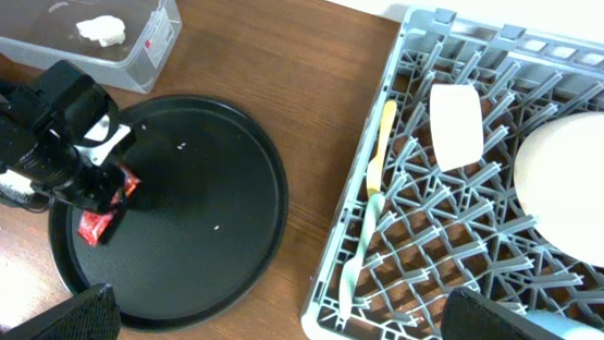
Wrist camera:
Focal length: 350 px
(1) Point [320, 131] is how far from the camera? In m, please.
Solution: Approximately 0.576 m.
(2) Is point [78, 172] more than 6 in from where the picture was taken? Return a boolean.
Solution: True
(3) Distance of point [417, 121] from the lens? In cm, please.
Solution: Somewhere near 51.9 cm.
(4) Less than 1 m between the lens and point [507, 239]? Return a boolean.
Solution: True
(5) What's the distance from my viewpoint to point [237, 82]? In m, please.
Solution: Roughly 0.610 m from the viewpoint.
